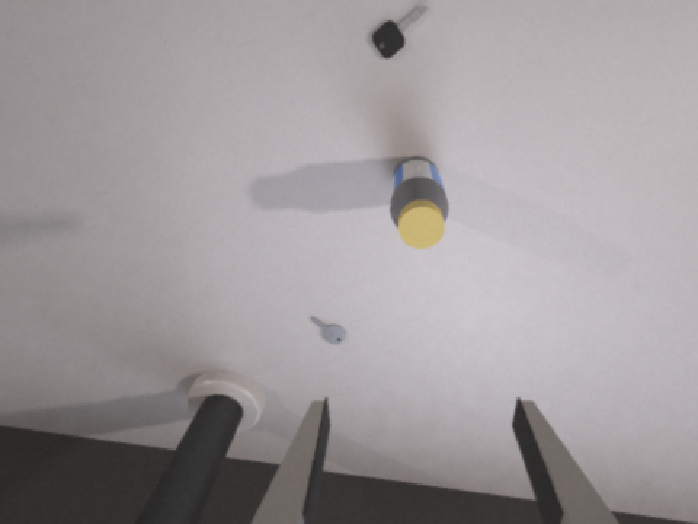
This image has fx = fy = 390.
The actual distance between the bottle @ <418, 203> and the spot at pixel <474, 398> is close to 31.8 cm.
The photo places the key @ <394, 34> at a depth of 29.2 cm.
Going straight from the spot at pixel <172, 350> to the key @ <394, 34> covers 41.1 cm.
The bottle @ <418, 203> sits 24.8 cm from the camera.
